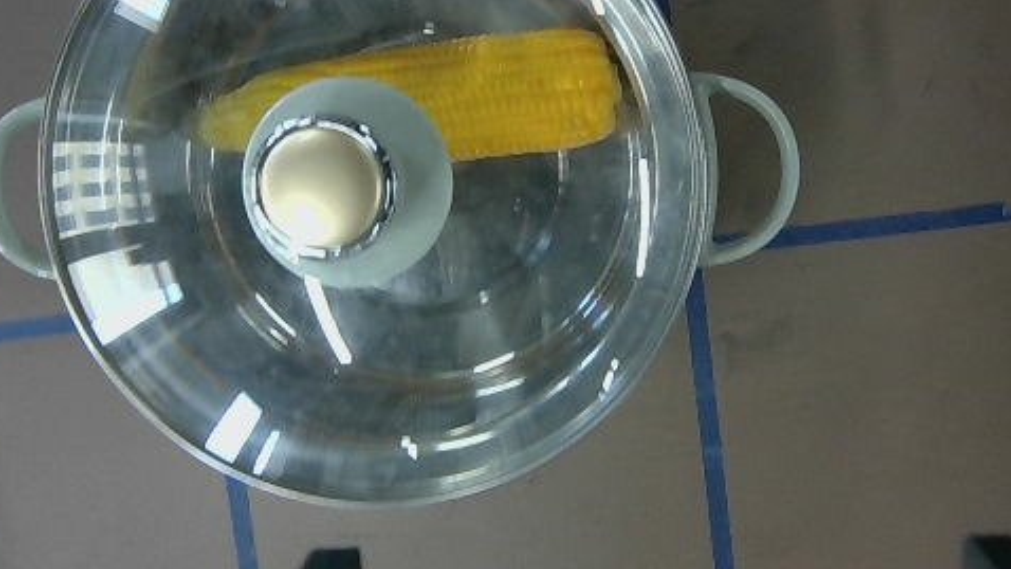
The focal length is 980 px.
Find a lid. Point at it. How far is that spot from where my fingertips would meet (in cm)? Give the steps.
Where the fingertips would meet: at (656, 559), depth ~ 16.0 cm
Lid: at (373, 144), depth ~ 29.4 cm
Forward = object depth - fingertip depth = 29.4 - 16.0 = 13.4 cm
Right of the fingertips ~ -7.6 cm
Down from the fingertips ~ -7.4 cm
Distance = sqrt(forward**2 + right**2 + down**2) = sqrt(13.4**2 + (-7.6)**2 + (-7.4)**2) = 17.1 cm
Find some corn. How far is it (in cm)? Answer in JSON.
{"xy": [538, 92], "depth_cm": 38.4}
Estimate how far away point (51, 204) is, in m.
0.357
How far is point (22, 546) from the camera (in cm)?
51.1
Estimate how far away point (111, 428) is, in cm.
50.4
